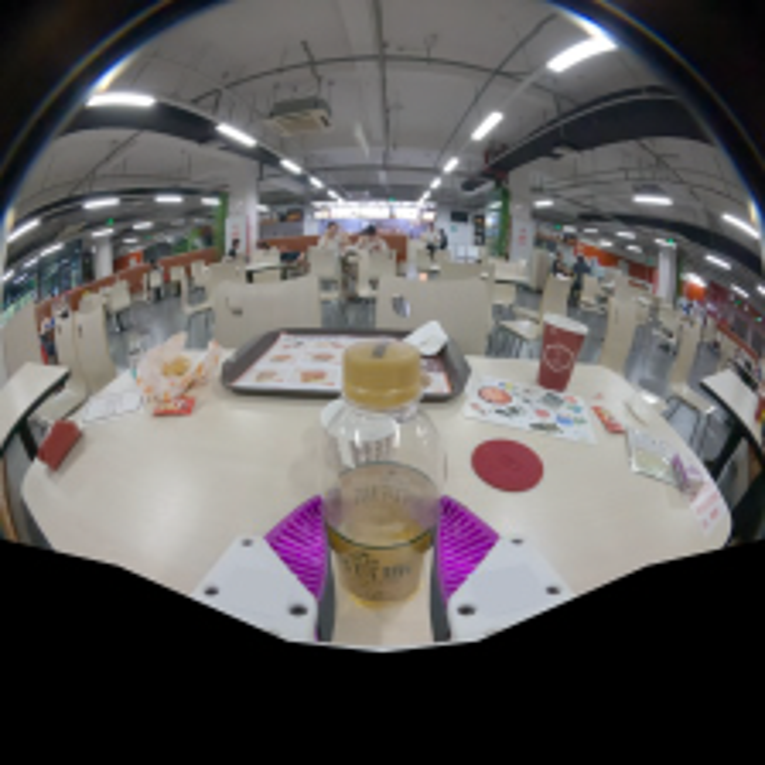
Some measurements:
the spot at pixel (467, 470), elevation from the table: 0.0 centimetres
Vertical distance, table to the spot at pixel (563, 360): 6.4 centimetres
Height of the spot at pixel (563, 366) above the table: 5.3 centimetres
